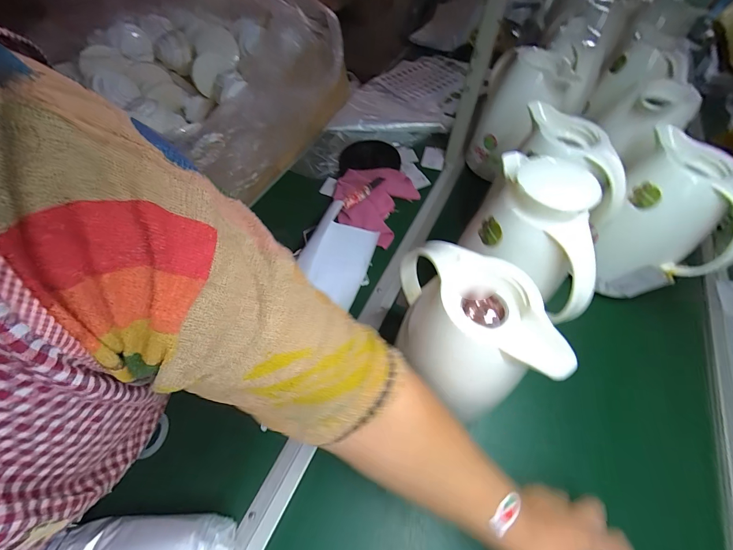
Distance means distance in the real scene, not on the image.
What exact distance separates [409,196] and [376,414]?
1.750 ft

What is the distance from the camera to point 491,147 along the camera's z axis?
700mm

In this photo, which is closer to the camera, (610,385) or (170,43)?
(610,385)

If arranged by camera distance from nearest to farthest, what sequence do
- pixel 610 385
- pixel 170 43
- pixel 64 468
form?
1. pixel 64 468
2. pixel 610 385
3. pixel 170 43

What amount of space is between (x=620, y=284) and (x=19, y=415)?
2.390ft

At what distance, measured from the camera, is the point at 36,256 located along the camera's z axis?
12.8cm

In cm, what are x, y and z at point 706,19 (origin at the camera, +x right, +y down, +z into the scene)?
(131.8, -98.9, 124.9)

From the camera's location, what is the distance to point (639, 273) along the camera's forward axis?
0.522 meters

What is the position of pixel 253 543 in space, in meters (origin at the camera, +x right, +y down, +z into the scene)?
(-0.131, 0.314, 0.376)

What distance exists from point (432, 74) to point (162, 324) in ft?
3.609

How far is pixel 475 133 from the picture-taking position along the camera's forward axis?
72.0 cm

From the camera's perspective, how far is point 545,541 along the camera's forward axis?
0.297m

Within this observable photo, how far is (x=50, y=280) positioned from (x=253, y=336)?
94mm

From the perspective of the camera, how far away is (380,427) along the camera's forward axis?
0.261m

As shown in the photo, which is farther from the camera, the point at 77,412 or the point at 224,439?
the point at 224,439

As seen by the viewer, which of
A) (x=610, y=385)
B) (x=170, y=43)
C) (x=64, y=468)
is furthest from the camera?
(x=170, y=43)

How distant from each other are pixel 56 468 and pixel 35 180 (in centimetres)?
21.4

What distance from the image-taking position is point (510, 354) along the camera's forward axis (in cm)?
27.9

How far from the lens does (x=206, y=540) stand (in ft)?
1.096

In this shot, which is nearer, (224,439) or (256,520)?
(256,520)

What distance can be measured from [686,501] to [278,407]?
59.7 centimetres

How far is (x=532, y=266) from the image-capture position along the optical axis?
40.2cm

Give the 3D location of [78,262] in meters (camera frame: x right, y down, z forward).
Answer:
(-0.120, -0.005, 0.135)
